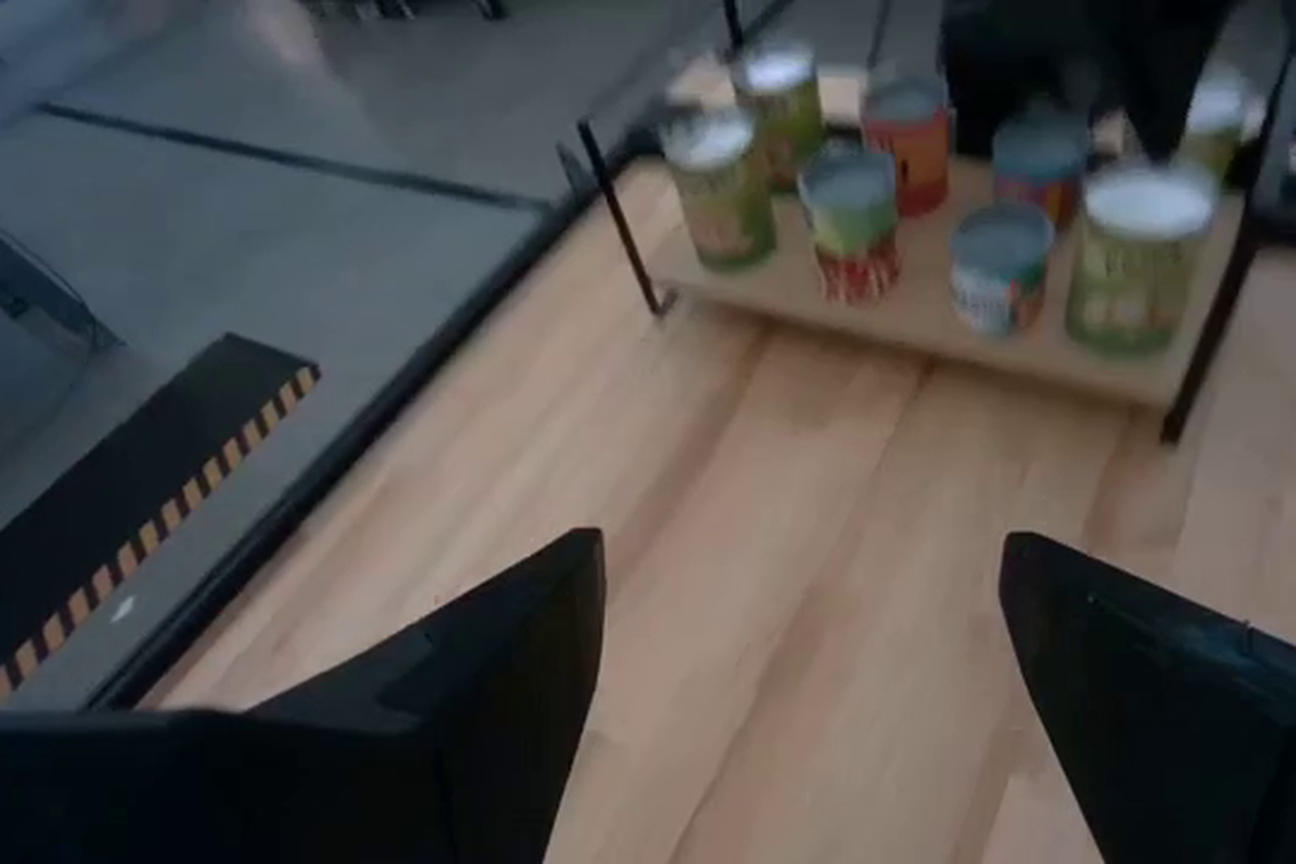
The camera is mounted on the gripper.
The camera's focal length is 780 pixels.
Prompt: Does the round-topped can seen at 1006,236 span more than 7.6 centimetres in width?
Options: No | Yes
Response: No

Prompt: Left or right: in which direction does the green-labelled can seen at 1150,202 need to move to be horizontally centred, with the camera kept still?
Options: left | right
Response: left

